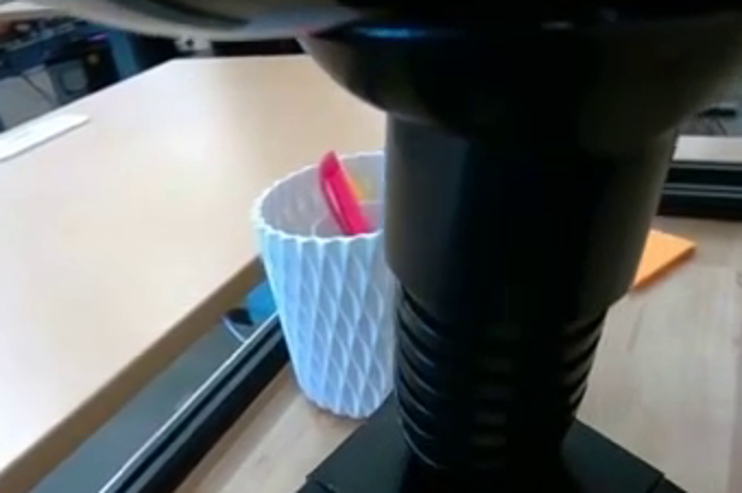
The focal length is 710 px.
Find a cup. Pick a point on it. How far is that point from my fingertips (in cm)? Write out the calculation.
Where the fingertips would meet: at (471, 424), depth ≈ 11.0 cm
Cup: at (326, 295), depth ≈ 36.5 cm
Forward = object depth − fingertip depth = 36.5 − 11.0 = 25.5 cm
Right of the fingertips ≈ -5.1 cm
Down from the fingertips ≈ -2.2 cm
Total distance = √(forward² + right² + down²) = √(25.5² + (-5.1)² + (-2.2)²) = 26.1 cm
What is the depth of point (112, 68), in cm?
320.2
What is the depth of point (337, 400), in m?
0.41
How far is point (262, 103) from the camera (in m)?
1.08
